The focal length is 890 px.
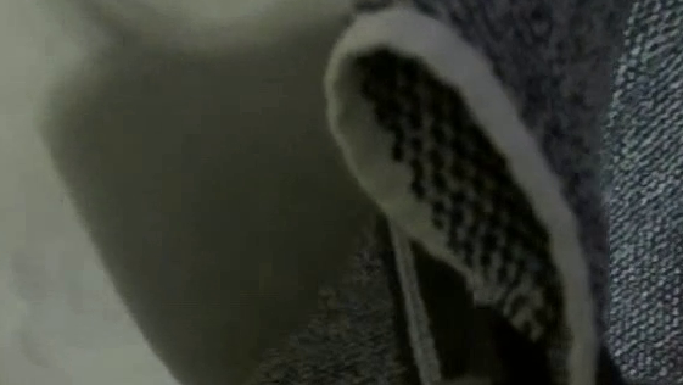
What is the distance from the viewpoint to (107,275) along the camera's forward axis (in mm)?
335

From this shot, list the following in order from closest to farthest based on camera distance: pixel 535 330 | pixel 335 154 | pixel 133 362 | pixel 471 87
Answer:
1. pixel 471 87
2. pixel 535 330
3. pixel 335 154
4. pixel 133 362

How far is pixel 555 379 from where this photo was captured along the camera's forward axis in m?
0.14

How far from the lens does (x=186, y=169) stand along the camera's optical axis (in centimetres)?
32.1

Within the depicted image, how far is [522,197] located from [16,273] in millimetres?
255

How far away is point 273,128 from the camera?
0.32 meters

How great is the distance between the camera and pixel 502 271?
13.8cm

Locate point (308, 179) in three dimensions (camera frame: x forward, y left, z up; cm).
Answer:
(31.9, 1.1, 0.4)

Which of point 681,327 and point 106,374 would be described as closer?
point 681,327

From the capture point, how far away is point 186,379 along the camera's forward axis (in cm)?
34.5

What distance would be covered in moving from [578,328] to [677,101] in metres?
0.17

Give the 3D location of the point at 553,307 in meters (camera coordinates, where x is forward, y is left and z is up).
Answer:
(0.137, -0.033, -0.018)

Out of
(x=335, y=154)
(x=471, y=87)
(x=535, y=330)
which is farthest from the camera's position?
(x=335, y=154)

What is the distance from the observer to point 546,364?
13.9 cm

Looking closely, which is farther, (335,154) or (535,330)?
(335,154)

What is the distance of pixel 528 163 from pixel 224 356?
9.38 inches

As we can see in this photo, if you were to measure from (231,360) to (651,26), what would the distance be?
191mm

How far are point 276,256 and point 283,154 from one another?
0.04 metres

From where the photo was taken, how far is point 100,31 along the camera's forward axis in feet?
1.01

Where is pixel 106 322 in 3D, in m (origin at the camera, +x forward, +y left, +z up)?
(0.340, 0.089, -0.050)

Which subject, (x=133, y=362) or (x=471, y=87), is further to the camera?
(x=133, y=362)

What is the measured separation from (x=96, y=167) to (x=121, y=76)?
3.4 cm

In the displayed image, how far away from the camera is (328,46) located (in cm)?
30.6
